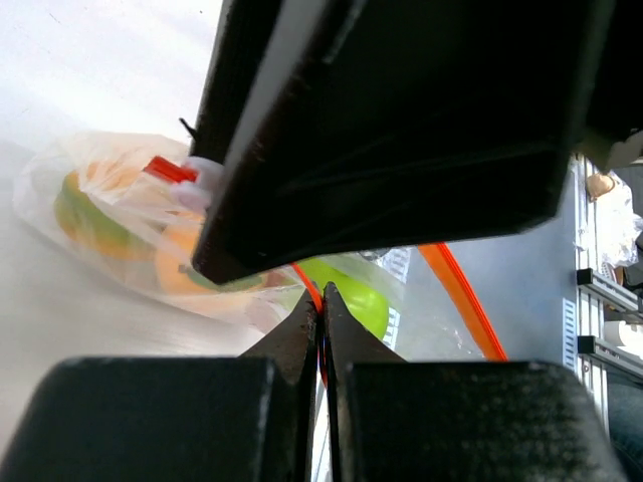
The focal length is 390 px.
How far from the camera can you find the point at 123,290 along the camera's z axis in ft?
1.10

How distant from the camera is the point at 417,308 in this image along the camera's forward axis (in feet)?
1.62

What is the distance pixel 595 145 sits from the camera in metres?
0.08

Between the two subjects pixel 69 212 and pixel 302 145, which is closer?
pixel 302 145

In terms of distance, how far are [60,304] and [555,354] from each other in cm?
65.8

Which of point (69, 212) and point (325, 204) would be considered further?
point (69, 212)

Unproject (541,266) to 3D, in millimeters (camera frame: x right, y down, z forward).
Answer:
(357, 37, 645)

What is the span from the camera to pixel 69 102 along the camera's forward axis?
1.149 ft

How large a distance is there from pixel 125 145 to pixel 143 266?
121 mm

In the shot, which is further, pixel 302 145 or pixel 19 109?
pixel 19 109

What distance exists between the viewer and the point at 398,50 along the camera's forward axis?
73 mm

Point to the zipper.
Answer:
(460, 290)

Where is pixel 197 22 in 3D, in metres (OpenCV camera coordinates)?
(-0.143, -0.248, 0.436)

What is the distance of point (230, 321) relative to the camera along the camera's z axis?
372 millimetres

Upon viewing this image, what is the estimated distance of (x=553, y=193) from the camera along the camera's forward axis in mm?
82

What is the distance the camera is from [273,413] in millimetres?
41

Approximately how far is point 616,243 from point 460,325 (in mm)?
616

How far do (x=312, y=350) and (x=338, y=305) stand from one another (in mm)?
34
